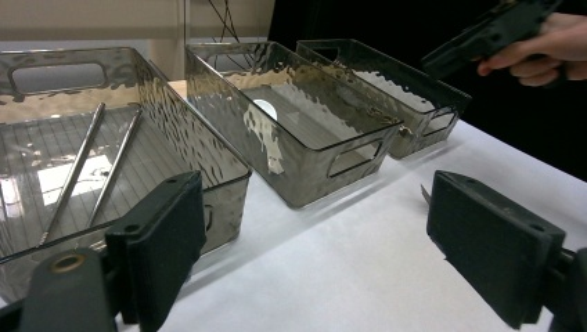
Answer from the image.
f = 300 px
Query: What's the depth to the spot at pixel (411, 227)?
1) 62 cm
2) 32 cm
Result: 2
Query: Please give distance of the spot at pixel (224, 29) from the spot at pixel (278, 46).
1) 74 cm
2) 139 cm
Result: 2
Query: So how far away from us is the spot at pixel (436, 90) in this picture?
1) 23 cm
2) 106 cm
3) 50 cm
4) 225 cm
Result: 3
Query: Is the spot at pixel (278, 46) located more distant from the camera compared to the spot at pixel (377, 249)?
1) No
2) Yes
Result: 2
